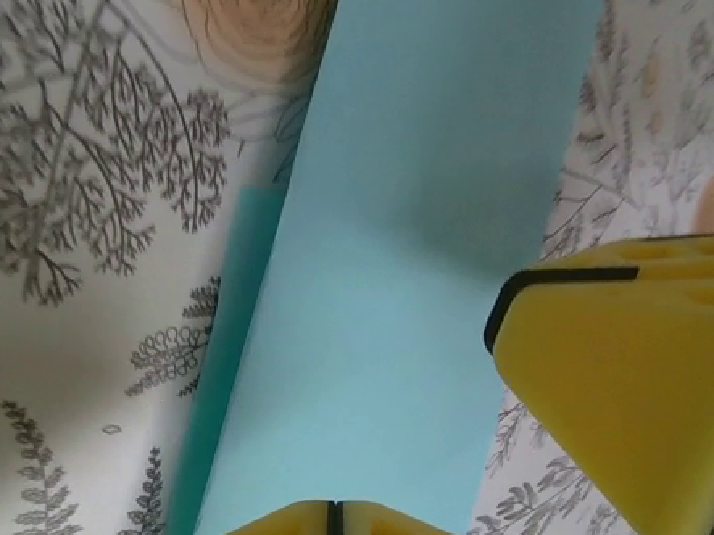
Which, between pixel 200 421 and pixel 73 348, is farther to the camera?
pixel 200 421

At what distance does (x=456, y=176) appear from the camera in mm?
150

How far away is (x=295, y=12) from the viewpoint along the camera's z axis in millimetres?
113

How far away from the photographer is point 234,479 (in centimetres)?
12.1

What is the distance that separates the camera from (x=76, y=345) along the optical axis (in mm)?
96

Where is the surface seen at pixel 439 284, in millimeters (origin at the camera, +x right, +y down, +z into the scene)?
(20, 4, 153)

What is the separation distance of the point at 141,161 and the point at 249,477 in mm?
65

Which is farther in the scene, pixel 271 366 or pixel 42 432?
pixel 271 366

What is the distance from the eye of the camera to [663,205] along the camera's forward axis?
255 millimetres

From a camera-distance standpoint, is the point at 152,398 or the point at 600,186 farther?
the point at 600,186

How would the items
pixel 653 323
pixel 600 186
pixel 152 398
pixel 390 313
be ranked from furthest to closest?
pixel 600 186, pixel 390 313, pixel 152 398, pixel 653 323

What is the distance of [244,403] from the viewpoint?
11.9cm

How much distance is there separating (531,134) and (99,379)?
0.122 metres

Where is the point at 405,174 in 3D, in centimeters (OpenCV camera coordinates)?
(1.0, -2.0, 13.8)

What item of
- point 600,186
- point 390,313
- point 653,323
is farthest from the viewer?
point 600,186

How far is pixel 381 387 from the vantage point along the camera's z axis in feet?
0.468

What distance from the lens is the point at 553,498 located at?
244 mm

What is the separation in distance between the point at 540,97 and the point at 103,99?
11.5 centimetres

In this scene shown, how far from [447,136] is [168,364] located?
8.0cm

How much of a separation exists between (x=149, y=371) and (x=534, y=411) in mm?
64

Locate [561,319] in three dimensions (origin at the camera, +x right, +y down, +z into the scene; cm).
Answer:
(3.0, 0.8, 9.4)

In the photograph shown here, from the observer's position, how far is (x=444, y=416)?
0.528 feet
